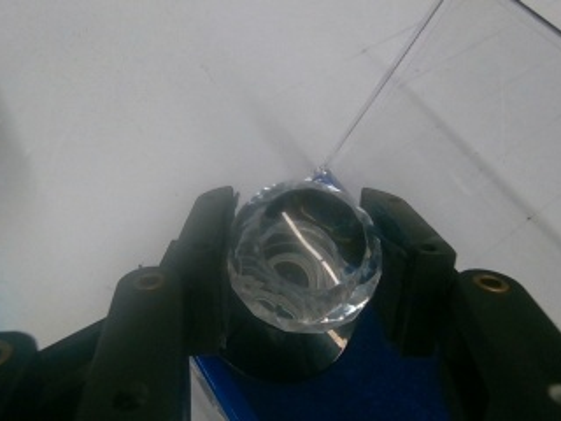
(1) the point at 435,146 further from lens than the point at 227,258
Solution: Yes
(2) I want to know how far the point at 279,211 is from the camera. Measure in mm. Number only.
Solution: 89
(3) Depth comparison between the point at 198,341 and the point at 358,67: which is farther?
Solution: point at 358,67
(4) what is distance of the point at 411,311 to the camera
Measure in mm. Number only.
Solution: 79
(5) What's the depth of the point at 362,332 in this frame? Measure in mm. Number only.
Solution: 137
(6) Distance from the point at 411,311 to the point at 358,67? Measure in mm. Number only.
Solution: 164
